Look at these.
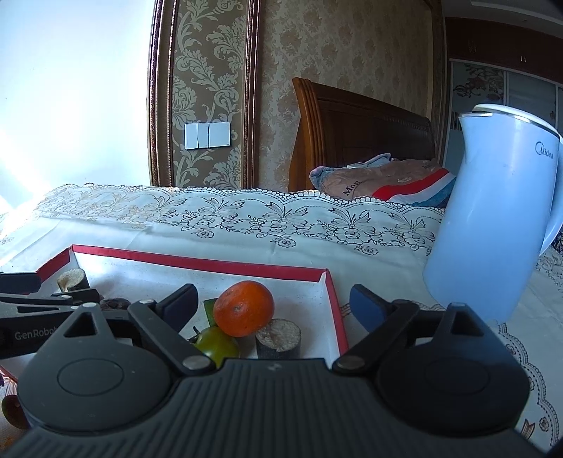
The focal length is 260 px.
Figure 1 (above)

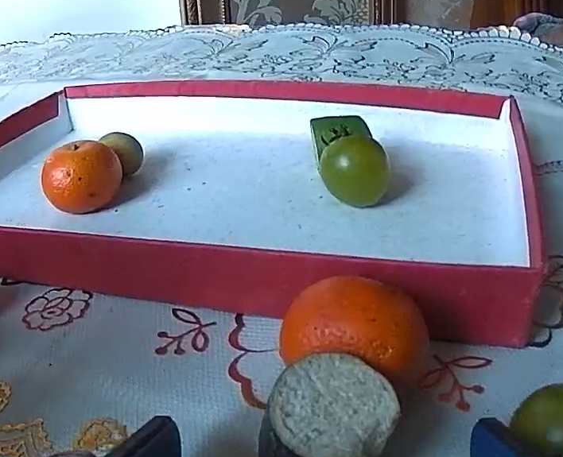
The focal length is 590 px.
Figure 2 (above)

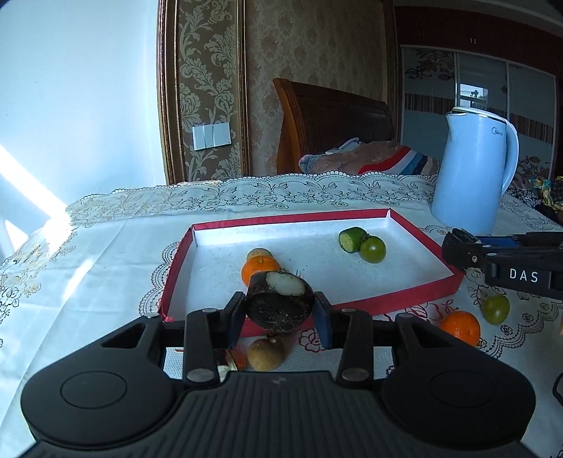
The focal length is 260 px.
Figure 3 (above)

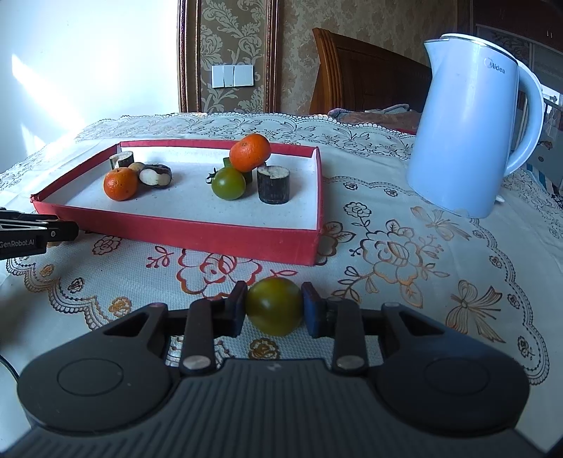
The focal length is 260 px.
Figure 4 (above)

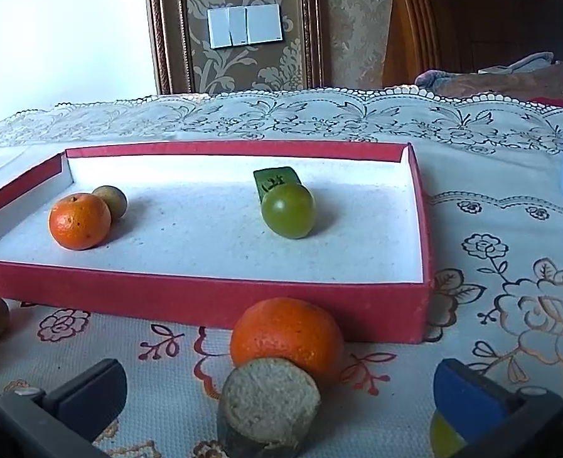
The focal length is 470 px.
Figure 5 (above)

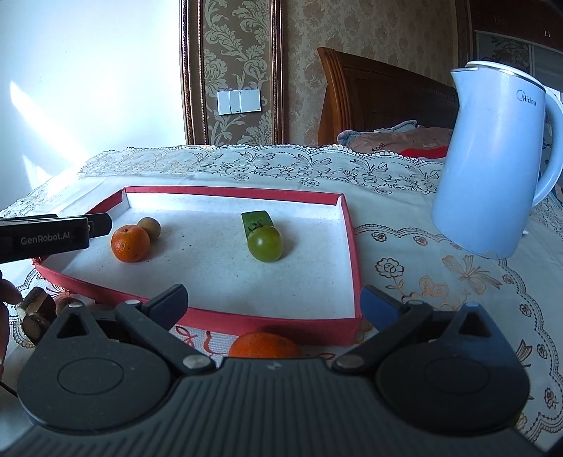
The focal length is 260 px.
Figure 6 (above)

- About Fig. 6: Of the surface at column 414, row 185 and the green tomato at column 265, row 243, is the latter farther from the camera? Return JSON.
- {"result": false}
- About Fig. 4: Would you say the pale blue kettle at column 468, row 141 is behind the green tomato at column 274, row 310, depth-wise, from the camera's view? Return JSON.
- {"result": true}
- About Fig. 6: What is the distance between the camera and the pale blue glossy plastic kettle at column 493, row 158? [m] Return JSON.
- {"result_m": 0.209}
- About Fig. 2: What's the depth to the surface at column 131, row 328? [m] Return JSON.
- {"result_m": 0.219}
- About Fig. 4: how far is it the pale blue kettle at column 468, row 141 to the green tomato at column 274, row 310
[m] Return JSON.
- {"result_m": 0.294}
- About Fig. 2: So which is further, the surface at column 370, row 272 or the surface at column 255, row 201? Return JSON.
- {"result": "surface at column 255, row 201"}
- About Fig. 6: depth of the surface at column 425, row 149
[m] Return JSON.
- {"result_m": 1.038}
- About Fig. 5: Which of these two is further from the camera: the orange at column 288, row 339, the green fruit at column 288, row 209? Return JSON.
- {"result": "green fruit"}
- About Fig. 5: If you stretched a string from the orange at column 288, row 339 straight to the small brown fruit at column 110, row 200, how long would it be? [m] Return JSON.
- {"result_m": 0.207}
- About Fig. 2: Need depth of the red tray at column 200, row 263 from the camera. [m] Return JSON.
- {"result_m": 0.208}
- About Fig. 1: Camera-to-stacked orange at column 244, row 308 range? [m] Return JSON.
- {"result_m": 0.163}
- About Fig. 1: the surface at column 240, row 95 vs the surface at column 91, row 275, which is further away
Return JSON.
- {"result": "surface at column 240, row 95"}
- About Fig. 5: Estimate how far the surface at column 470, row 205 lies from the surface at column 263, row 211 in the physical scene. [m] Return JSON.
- {"result_m": 0.150}
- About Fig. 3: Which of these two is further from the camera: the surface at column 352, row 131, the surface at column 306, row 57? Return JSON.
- {"result": "surface at column 352, row 131"}
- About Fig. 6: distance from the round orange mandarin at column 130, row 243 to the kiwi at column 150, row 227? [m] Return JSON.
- {"result_m": 0.038}
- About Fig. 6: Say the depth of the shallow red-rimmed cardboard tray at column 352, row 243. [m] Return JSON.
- {"result_m": 0.220}
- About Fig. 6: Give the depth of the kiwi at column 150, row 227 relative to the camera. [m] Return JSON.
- {"result_m": 0.267}
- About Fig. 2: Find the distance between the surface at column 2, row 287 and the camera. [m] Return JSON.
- {"result_m": 0.248}
